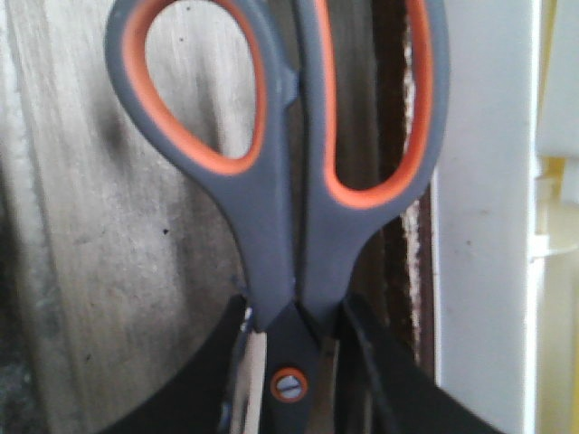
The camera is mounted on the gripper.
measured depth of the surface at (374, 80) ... 130 mm
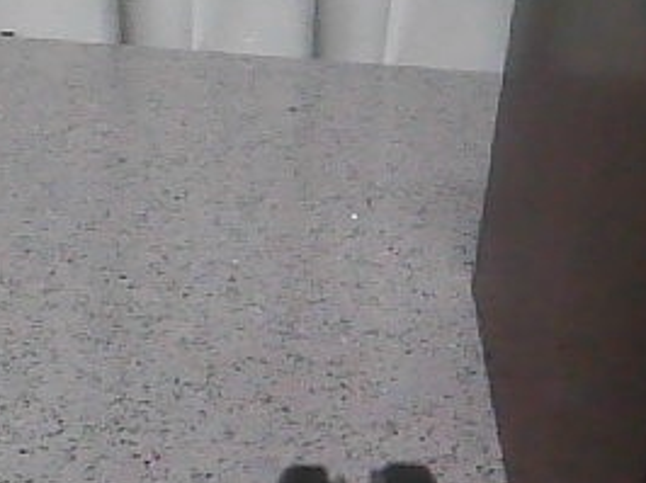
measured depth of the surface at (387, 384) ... 475 mm
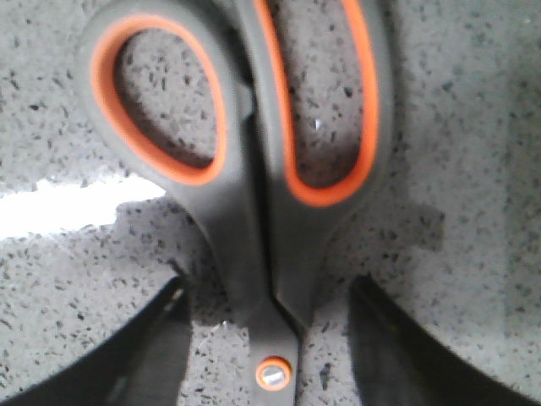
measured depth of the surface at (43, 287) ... 128 mm
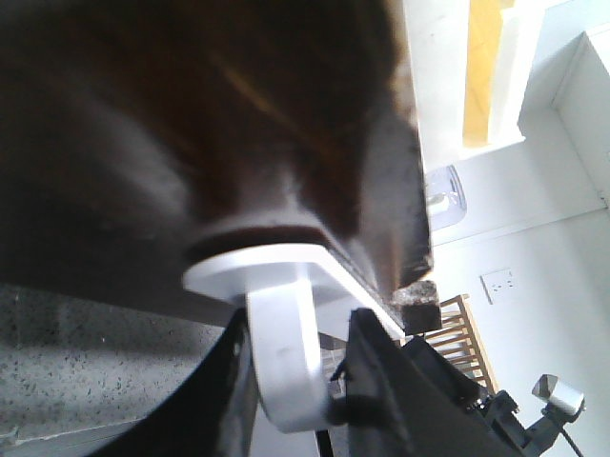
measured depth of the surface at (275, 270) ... 86 mm
